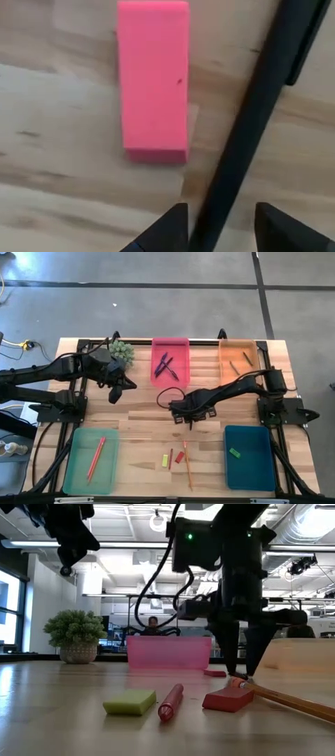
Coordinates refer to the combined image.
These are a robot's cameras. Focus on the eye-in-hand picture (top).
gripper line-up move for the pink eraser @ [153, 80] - 1 inch left and 2 inches up
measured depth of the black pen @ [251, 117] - 4 inches
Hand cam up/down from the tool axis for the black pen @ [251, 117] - Up
